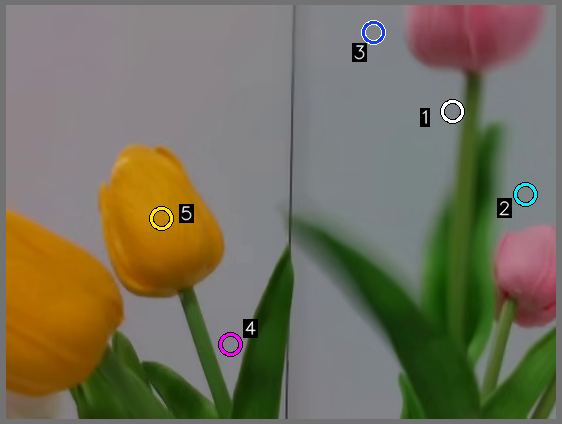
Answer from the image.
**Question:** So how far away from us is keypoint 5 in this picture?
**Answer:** about 19.7 centimetres

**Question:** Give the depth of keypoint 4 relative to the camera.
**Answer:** about 77.0 centimetres

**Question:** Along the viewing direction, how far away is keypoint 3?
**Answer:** about 70.5 centimetres

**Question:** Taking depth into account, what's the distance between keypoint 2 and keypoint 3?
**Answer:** about 24.7 centimetres

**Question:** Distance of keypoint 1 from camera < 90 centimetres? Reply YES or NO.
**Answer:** YES

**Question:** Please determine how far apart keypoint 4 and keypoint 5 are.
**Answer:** about 59.1 centimetres

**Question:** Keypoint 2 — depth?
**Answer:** about 55.6 centimetres

